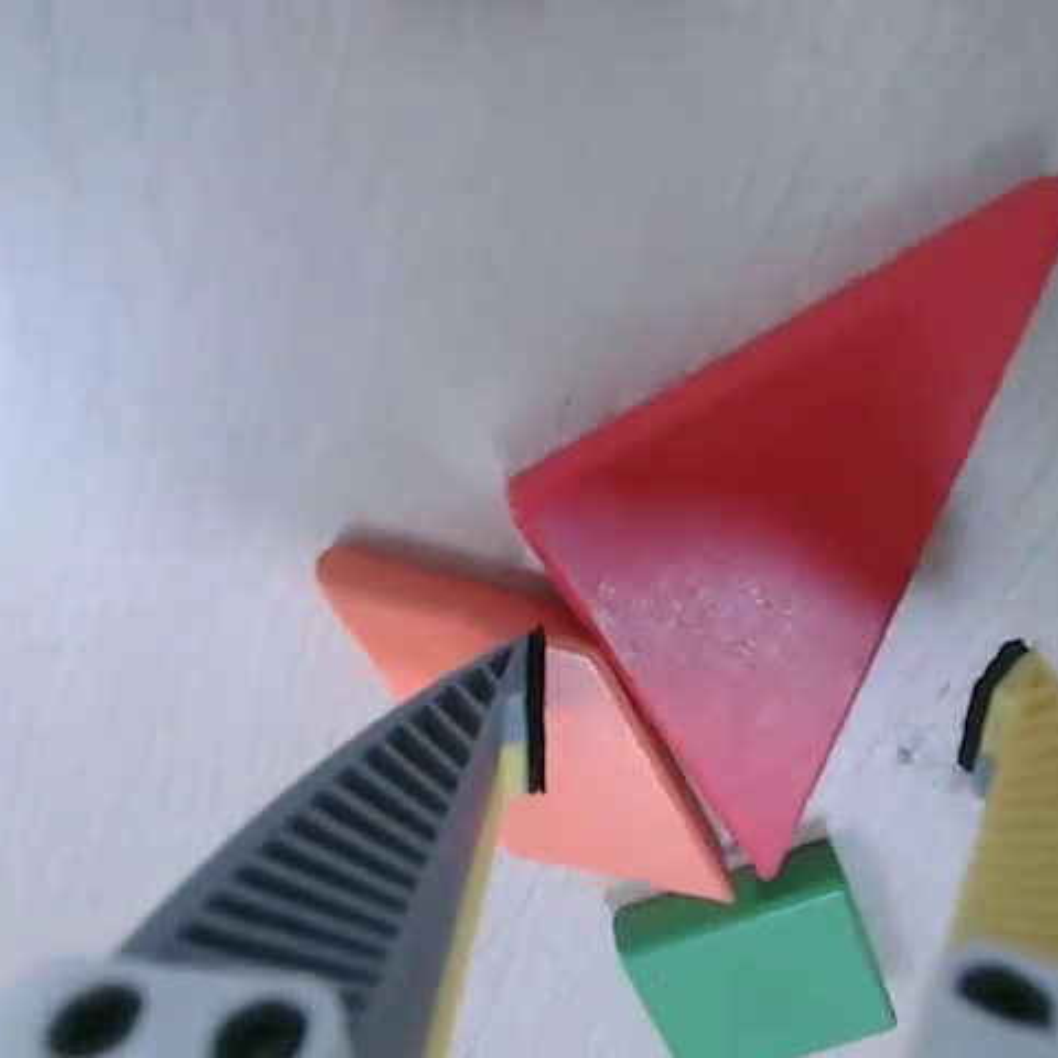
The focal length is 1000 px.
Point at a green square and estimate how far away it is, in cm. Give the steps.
Position in the image: (759, 968)
Edge pixels: (644, 1005), (867, 930)
Size in the image = √((867 − 644)² + (1005 − 930)²) = 235 px
Real size ≈ 3.6 cm
Distance = focal length × real size ÷ size in the image = 1000 × 3.6 ÷ 235 = 15.3 cm
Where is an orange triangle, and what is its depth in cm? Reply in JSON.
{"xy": [591, 759], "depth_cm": 13.4}
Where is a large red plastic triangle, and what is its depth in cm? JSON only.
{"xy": [790, 552], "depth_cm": 12.0}
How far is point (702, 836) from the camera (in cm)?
14.2
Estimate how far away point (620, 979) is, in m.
0.159
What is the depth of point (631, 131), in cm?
10.0
